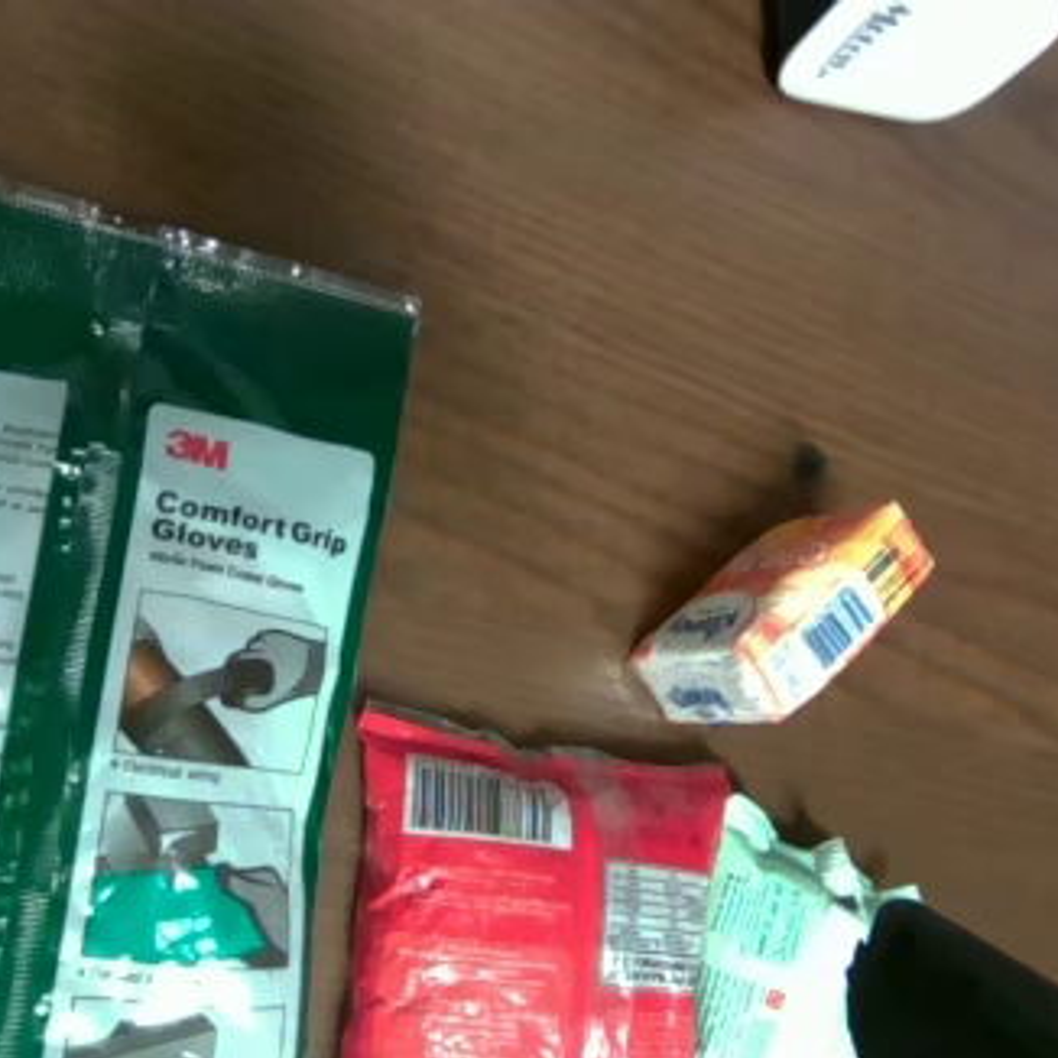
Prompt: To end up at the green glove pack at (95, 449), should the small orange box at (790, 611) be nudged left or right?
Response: left

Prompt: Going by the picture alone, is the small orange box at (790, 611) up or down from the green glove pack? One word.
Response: down

